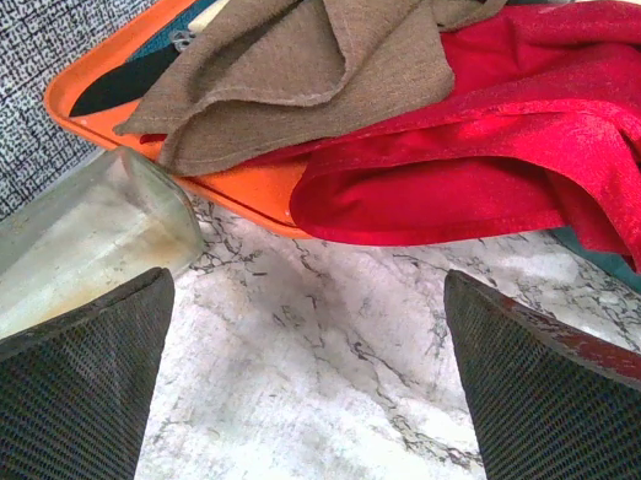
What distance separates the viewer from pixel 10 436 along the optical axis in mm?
70

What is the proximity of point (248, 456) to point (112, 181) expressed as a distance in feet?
0.50

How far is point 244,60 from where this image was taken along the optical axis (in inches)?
10.05

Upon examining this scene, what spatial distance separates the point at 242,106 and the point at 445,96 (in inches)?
4.55

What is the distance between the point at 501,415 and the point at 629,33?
0.693 ft

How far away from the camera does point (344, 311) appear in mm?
237

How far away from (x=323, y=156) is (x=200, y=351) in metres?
0.11

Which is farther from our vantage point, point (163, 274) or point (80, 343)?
point (163, 274)

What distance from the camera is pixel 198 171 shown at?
0.25 meters

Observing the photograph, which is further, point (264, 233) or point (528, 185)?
point (264, 233)

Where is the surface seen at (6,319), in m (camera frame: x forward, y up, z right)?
(0.223, -0.038, -0.148)

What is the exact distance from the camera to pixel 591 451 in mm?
74

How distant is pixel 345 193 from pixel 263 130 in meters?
0.06

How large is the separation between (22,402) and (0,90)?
0.27m

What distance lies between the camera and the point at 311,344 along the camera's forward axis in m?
0.23

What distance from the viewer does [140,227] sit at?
0.825 ft

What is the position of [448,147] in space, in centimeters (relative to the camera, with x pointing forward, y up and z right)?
(19.0, 3.7, 5.1)

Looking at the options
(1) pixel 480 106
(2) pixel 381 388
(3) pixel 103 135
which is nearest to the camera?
(1) pixel 480 106

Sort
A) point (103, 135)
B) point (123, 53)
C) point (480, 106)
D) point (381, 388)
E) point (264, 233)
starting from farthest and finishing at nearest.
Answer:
point (123, 53), point (103, 135), point (264, 233), point (381, 388), point (480, 106)

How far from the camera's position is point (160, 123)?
0.24 meters

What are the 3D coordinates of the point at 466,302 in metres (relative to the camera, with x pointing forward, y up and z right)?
(0.131, -0.017, 0.039)

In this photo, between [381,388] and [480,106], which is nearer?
[480,106]

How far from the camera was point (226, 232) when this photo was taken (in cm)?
26.0
